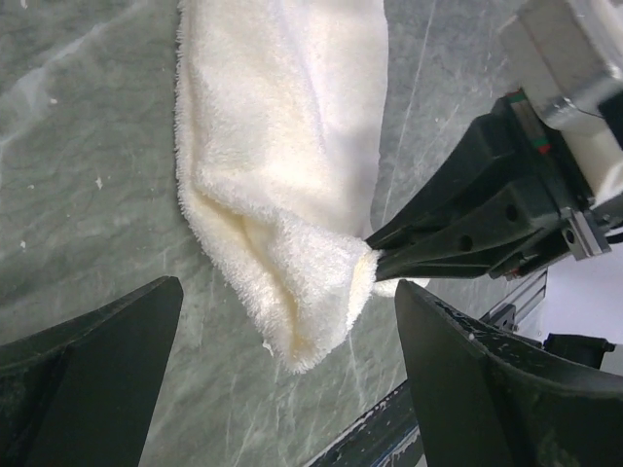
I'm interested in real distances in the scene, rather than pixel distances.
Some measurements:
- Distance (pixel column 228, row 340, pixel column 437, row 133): 11 in
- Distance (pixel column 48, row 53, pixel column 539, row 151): 8 in
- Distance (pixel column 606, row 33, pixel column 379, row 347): 12 in
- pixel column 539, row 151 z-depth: 7 in
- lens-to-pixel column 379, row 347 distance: 15 in
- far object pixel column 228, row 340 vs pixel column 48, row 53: pixel column 228, row 340
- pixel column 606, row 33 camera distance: 5 in
